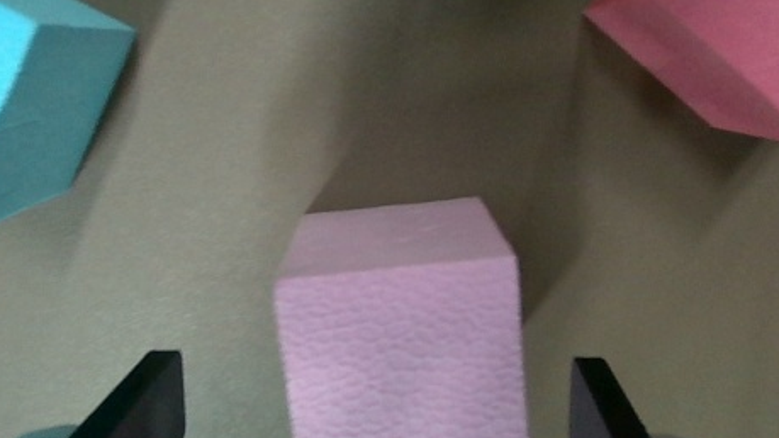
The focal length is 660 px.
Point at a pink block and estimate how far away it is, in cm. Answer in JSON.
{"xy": [403, 348], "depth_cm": 16.1}
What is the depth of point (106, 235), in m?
0.219
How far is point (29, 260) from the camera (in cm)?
22.0
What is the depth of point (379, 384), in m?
0.162
